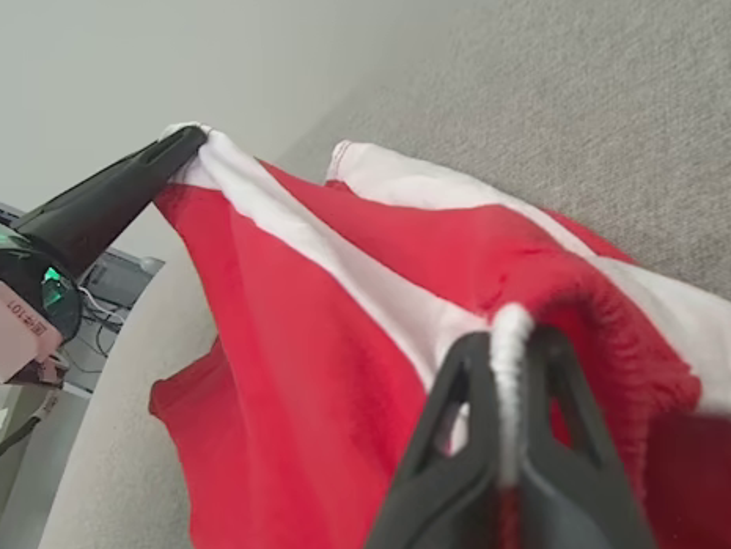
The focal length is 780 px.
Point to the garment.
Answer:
[310, 397]

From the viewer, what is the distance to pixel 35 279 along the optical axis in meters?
0.330

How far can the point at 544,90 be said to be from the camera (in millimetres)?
269

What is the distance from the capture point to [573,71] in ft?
0.851

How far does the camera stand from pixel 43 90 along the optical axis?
3.171ft

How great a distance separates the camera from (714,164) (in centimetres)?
18.2

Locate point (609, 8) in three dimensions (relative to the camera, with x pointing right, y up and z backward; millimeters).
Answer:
(86, 94, -260)

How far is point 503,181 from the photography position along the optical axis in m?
0.263

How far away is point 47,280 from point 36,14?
2.051 feet

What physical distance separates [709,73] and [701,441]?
115 mm

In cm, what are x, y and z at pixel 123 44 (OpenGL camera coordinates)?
(-25.7, 24.7, -86.7)

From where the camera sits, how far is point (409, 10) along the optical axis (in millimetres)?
736

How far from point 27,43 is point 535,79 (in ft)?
2.525

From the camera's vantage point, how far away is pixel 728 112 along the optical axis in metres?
0.185
